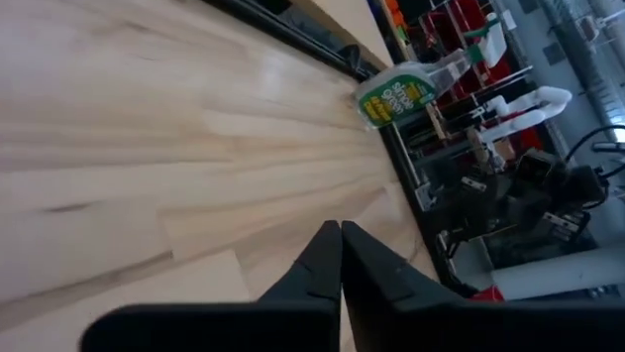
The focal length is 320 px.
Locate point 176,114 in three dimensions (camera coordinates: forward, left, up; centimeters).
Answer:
(26.7, 11.2, 5.1)

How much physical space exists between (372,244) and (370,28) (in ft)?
3.14

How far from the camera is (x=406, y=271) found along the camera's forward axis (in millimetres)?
68

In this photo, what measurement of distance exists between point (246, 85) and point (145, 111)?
0.14 metres

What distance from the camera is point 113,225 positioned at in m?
0.19

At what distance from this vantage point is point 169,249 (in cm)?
21.8

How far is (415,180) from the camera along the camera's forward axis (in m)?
0.77

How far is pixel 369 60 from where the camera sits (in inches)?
33.18

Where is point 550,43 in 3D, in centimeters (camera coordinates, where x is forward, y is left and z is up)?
(388.4, -292.4, 163.3)

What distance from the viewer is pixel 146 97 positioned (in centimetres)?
24.8

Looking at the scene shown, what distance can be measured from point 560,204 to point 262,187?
1.486 feet

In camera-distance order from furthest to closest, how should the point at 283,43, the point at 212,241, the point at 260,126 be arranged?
the point at 283,43
the point at 260,126
the point at 212,241

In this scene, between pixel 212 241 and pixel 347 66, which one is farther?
pixel 347 66

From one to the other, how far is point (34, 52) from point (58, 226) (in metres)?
0.11

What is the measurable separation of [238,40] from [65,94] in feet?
0.74

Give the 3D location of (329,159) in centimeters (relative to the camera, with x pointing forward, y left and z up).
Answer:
(47.1, -2.5, 2.5)

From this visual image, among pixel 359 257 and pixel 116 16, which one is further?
pixel 116 16

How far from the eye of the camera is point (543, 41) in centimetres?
391.2

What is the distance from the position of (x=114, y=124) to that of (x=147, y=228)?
0.246 ft

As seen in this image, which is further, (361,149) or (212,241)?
(361,149)

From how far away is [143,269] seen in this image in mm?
199

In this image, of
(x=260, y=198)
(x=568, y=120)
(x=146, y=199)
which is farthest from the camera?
(x=568, y=120)

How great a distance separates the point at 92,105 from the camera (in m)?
0.21
